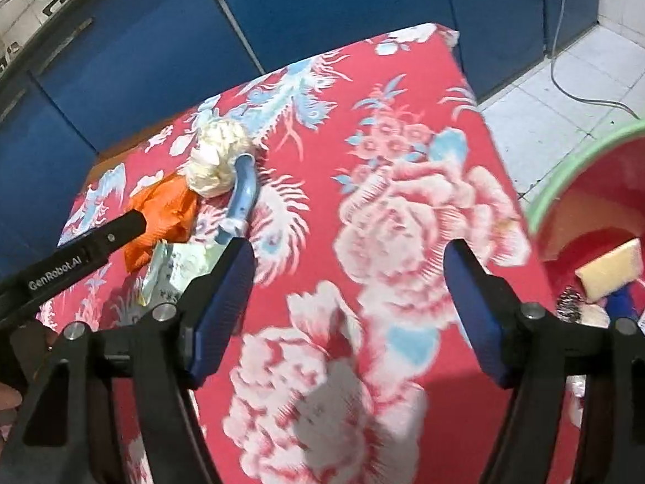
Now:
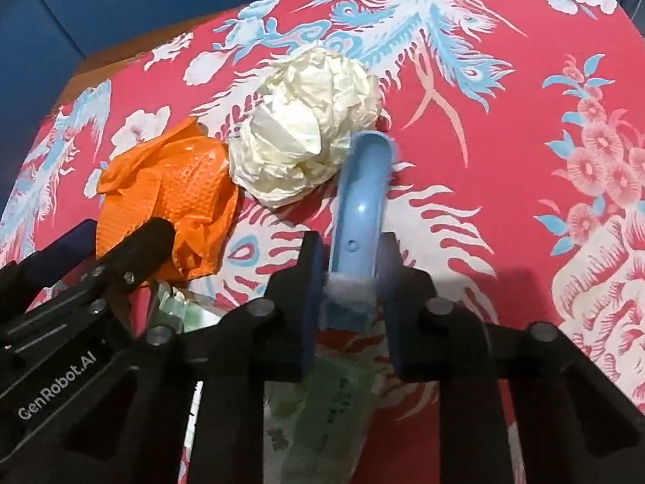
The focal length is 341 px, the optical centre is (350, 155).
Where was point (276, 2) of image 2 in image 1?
[219, 97]
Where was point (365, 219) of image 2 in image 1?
[249, 196]
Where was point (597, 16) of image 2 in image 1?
[411, 47]
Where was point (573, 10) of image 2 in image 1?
[393, 50]
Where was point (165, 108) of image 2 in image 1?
[160, 171]
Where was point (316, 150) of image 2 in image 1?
[217, 164]
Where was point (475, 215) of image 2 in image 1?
[302, 184]
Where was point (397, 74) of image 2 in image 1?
[275, 126]
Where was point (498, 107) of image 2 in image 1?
[323, 128]
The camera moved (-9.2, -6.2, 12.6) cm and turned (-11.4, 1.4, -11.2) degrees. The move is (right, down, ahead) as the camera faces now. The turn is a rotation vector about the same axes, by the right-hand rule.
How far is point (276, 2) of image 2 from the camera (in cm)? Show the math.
Same point in image 1: (219, 97)
Lens distortion: too large to triangulate
Estimated depth ≈ 25.2 cm
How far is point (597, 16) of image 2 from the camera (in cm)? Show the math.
Same point in image 1: (411, 47)
Lens distortion: too large to triangulate
Estimated depth ≈ 17.8 cm
